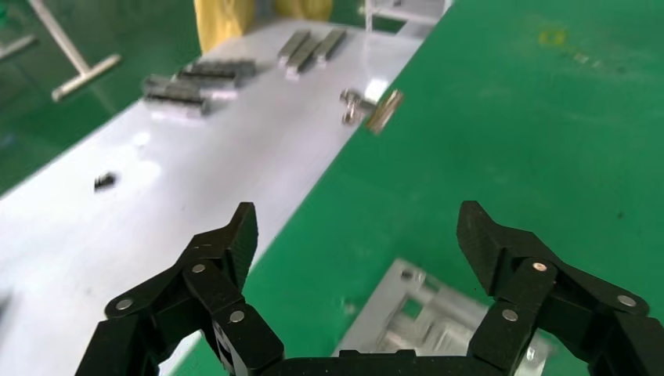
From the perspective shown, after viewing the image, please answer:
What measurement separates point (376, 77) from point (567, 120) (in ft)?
1.141

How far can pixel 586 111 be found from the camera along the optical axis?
0.374 m

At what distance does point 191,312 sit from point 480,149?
0.332 m

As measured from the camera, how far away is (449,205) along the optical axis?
0.323 metres

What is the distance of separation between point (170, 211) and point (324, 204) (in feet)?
0.902

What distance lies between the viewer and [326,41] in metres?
0.719

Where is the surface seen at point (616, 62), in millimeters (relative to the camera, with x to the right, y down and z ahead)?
(350, -161, 417)

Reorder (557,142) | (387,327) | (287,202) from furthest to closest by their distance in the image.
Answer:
1. (287,202)
2. (557,142)
3. (387,327)

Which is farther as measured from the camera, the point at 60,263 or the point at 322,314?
the point at 60,263

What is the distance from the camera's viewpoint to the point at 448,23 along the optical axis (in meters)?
0.514

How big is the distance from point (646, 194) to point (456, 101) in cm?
20.2

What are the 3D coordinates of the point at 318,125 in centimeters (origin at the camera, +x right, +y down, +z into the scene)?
(-2.4, -11.1, 57.2)

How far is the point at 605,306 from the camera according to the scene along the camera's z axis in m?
0.093

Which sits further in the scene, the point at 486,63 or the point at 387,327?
the point at 486,63

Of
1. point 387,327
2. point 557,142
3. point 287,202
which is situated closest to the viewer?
point 387,327

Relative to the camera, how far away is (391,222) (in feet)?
1.047

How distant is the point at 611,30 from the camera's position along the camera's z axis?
1.499 ft

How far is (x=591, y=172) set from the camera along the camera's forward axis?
1.068 ft

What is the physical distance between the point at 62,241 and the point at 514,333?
0.590 metres

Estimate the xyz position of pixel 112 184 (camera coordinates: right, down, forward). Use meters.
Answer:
(-0.354, -0.012, 0.543)

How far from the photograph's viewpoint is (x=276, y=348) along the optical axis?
0.080 meters

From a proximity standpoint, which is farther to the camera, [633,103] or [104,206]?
[104,206]

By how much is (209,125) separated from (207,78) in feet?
0.413
